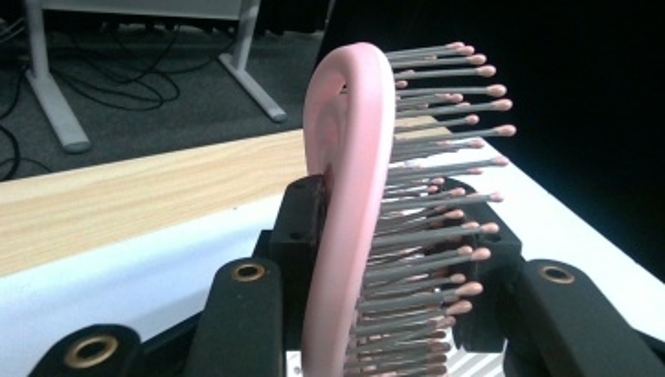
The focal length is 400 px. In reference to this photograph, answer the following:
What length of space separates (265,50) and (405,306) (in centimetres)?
213.7

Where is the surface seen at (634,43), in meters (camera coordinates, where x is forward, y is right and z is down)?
(0.993, 0.776, -0.373)

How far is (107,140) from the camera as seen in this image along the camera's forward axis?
1253 millimetres

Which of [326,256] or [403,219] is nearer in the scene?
[326,256]

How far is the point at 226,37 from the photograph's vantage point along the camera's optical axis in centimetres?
200.2

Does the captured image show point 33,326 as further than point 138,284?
No

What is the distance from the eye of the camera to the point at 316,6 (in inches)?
89.61

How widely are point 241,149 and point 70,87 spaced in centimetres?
128.3

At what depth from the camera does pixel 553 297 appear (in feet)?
0.211

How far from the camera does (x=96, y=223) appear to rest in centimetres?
29.2

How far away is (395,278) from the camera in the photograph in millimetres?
81

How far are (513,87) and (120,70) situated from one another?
4.619 feet

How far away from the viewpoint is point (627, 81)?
1.015m

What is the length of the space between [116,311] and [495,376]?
252 mm

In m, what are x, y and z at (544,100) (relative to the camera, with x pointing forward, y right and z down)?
(1.164, 0.632, -0.263)

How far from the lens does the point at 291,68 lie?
2.000 m

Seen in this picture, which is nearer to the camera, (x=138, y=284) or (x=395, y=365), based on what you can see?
(x=395, y=365)

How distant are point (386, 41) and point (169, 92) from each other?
84.5 centimetres

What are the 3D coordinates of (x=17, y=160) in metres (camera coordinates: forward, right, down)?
(1.103, -0.862, -0.076)

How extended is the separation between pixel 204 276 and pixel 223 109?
1391 millimetres

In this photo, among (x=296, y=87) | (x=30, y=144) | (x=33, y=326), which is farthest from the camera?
(x=296, y=87)

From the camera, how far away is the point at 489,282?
80mm

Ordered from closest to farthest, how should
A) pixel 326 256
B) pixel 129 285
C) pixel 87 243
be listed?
pixel 326 256 → pixel 129 285 → pixel 87 243
